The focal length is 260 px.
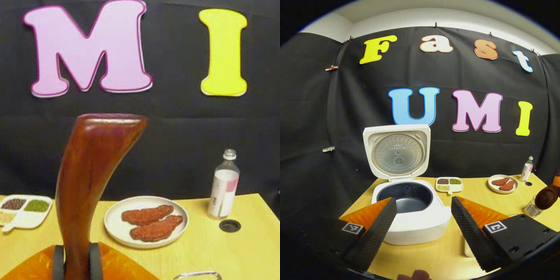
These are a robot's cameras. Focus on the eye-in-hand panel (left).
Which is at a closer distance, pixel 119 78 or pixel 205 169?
pixel 119 78

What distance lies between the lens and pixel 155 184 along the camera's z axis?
31.87 inches

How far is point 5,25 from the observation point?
60.9cm

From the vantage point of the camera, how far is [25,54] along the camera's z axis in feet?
2.134

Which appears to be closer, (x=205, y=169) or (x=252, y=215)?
(x=252, y=215)

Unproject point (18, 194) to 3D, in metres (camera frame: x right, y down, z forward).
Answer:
(-0.402, 0.216, 0.783)

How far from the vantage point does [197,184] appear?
0.831 m

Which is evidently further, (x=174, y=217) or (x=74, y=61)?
(x=74, y=61)

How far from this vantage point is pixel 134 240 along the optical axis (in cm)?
52.8

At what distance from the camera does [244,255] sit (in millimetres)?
455

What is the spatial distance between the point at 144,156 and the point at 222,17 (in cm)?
55.8

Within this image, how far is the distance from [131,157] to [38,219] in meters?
0.343

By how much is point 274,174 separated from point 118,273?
946 millimetres

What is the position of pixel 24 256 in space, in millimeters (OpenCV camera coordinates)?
(-228, 288, 453)

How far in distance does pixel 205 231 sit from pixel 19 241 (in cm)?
42.9

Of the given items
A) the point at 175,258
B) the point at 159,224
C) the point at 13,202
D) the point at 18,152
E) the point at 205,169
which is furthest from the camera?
the point at 205,169

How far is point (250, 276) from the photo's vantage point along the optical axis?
39.2 centimetres

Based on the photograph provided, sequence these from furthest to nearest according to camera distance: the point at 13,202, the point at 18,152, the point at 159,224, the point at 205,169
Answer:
the point at 205,169 → the point at 18,152 → the point at 13,202 → the point at 159,224

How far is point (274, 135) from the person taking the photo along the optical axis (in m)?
0.835

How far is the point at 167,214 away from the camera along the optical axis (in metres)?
0.614

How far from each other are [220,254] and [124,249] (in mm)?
206

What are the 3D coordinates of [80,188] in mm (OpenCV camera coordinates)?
(-23, 22, 98)

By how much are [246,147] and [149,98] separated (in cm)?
38.9
